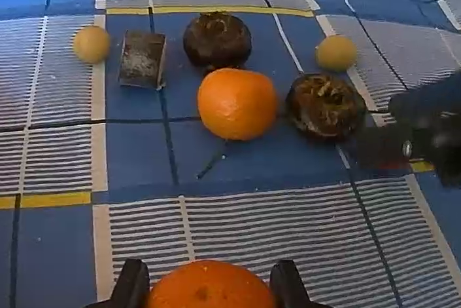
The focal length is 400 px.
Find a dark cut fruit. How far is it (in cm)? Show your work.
Pixel: (325, 108)
Edges: (287, 95), (362, 120)
Size in pixels = sqrt((362 - 287)^2 + (120 - 95)^2) = 79 px
True size: about 4.5 cm
Distance = focal length * true size / size in pixels = 400 * 4.5 / 79 = 22.8 cm
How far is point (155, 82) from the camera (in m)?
0.220
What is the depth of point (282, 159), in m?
0.212
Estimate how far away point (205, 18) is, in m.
0.246
